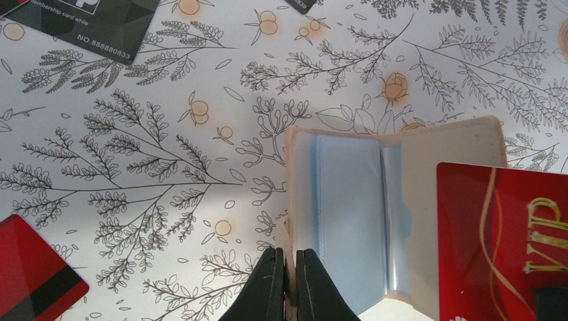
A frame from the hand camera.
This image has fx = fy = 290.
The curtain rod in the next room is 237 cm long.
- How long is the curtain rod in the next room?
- The curtain rod is 237 cm long.
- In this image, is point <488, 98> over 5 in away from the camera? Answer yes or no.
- Yes
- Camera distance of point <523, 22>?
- 9 in
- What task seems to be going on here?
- Handling a beige and light blue holder
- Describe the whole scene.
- A white surface printed with leafy sprigs and small orange circles fills the background. Red and black cards lie near the edges, and a beige item with light blue inner panels stands near the middle. A shiny red piece with gold markings is at the right, and dark gripper tips reach in from the bottom.
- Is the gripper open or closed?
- Closed, or nearly so
